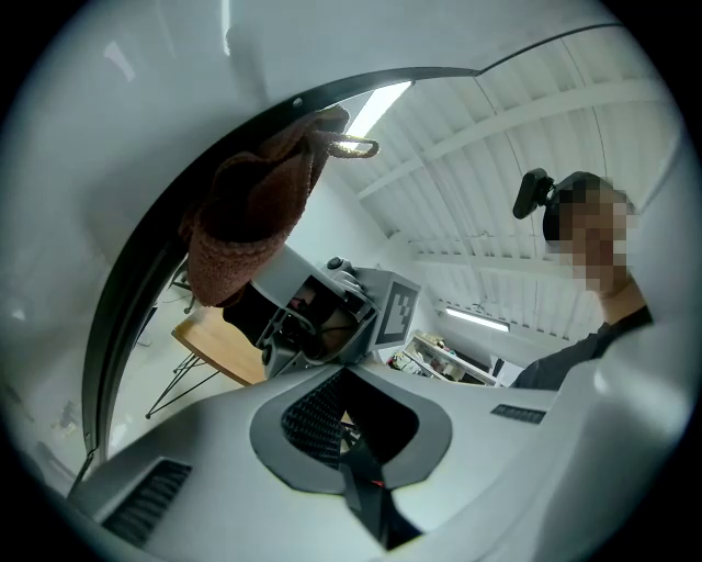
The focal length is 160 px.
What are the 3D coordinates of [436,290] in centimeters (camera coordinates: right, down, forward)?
(196.1, 31.2, 343.2)

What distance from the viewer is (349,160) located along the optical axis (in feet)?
7.305

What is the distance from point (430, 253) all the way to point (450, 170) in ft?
4.945

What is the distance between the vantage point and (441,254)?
2.438 metres

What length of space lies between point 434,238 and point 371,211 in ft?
3.703

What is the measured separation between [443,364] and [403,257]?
2.379 m

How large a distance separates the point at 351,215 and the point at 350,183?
21.20 inches

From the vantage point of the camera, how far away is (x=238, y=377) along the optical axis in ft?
1.580

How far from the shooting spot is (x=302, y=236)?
2.329 metres

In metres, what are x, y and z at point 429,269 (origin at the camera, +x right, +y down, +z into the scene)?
(1.578, -0.133, 3.020)

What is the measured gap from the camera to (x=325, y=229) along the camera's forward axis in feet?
8.003

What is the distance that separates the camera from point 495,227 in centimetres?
141.7

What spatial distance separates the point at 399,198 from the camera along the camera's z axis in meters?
2.199

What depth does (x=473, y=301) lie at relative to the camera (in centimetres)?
265.4

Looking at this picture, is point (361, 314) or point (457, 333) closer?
point (361, 314)

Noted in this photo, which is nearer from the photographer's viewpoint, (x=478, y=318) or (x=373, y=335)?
(x=373, y=335)

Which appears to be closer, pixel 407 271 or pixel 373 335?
pixel 373 335
